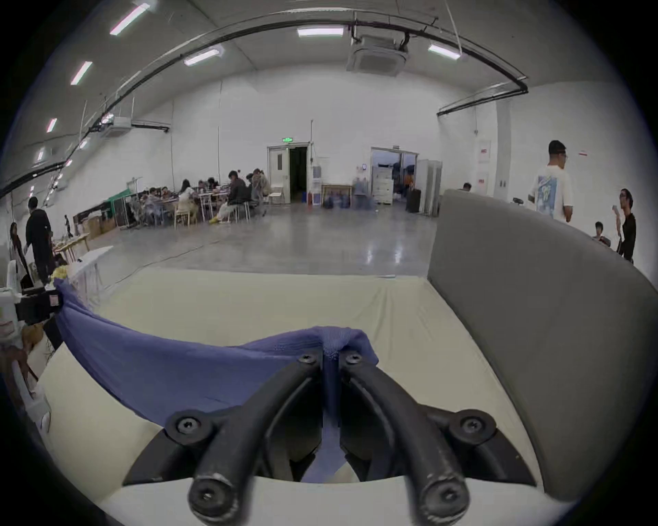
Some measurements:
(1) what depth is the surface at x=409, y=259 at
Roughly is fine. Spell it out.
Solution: two hundred eighty centimetres
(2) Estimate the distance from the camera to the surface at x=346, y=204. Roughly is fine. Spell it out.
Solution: five hundred ninety-four centimetres
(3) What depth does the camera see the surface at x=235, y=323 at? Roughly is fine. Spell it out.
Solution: sixty-nine centimetres
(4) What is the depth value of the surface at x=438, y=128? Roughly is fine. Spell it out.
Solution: five hundred eleven centimetres
